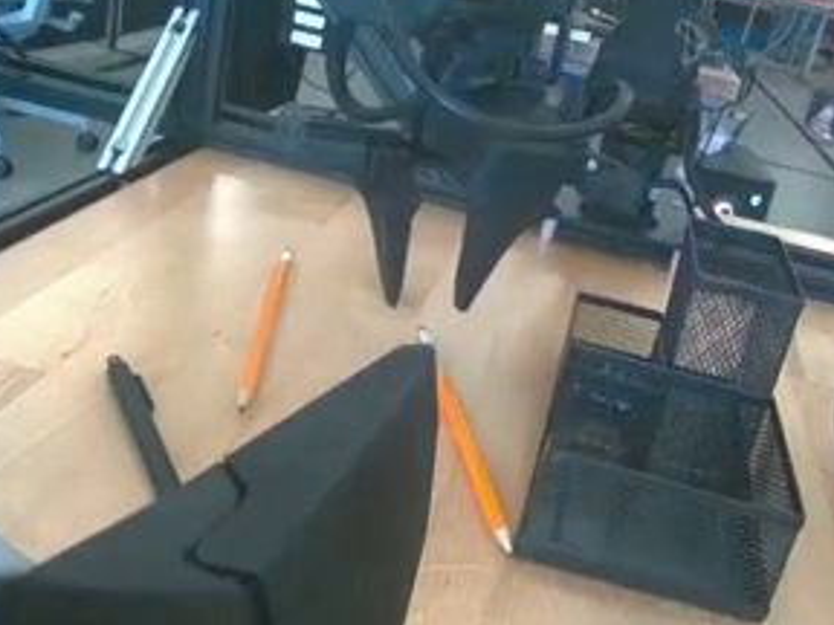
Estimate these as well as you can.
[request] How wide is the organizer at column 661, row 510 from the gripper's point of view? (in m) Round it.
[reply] 0.13m.
